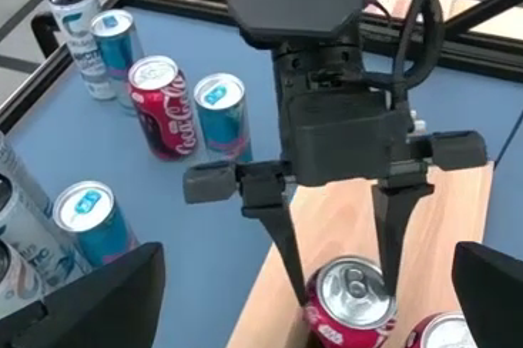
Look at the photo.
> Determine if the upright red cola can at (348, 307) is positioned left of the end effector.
no
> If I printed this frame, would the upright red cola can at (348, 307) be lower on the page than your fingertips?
yes
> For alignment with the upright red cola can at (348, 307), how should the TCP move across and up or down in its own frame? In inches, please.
right 1.6 inches and down 4.7 inches
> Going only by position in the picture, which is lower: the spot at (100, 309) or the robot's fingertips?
the spot at (100, 309)
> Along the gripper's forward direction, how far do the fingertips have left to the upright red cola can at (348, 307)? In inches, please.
about 6.0 inches
